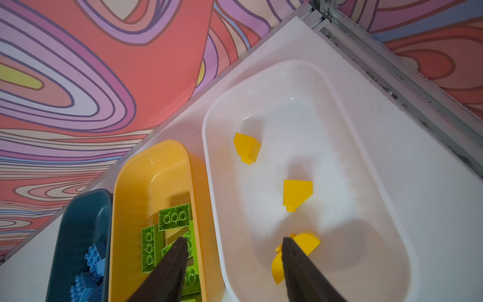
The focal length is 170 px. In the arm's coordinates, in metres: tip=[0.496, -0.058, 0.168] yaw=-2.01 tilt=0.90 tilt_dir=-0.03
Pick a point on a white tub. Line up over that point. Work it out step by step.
White tub: at (300, 104)
Where the gripper would land: (280, 227)
Gap right in the picture ≈ 0.045 m
Gap up in the picture ≈ 0.156 m
Picture right, in the arm's axes = (cos(yaw), sin(yaw)) = (cos(-2.01), sin(-2.01)) = (-0.425, -0.905)
Picture up, in the arm's axes = (-sin(yaw), cos(yaw)) = (0.905, -0.425)
Move = gap right * picture right + gap up * picture up = 0.045 * (-0.425, -0.905) + 0.156 * (0.905, -0.425) = (0.122, -0.107) m
New position = tip + move = (0.496, -0.058) + (0.122, -0.107) = (0.618, -0.165) m
Distance to move = sqrt(0.122^2 + (-0.107)^2) = 0.162 m
Already lined up (within 0.02 m)? 0.162 >= 0.02, so no
